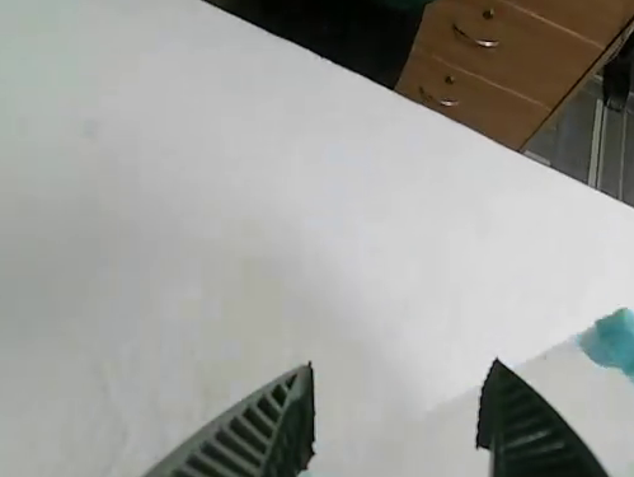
Query: Is the surface at 517,1 nearer to the point the photo was taken from than the surface at 23,116? Reply YES or NO.
Result: NO
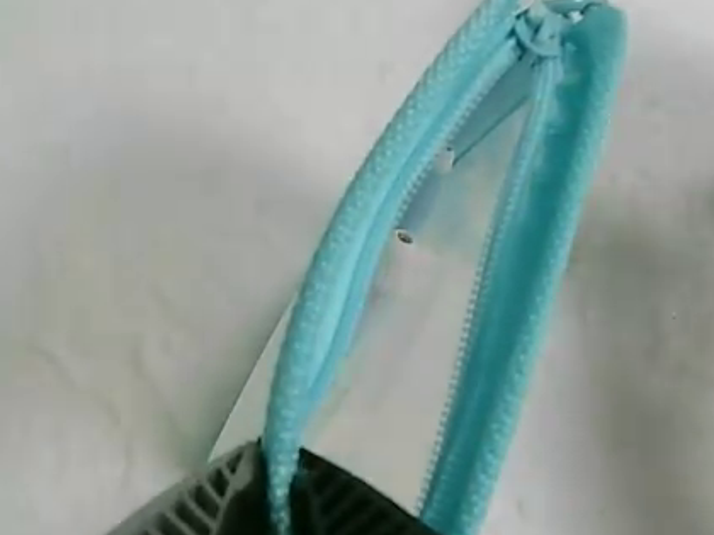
Query: Is the surface at 82,153 nearer to the point the photo was taken from than the surface at 713,484? Reply YES or NO.
Result: NO
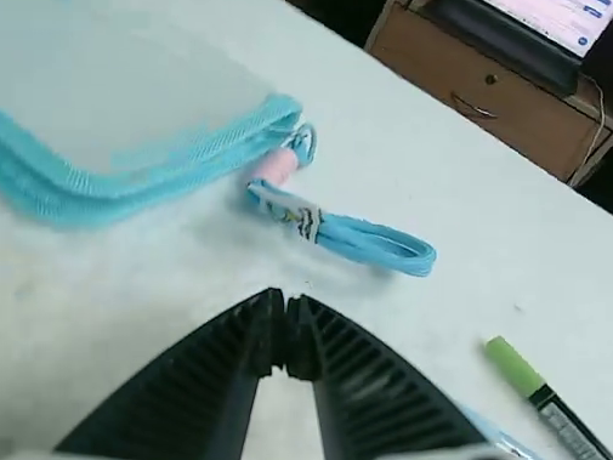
Query: Is the strap near 353,243 nearer to the point the photo was taken from than the surface at 523,98? Reply YES or NO.
Result: YES
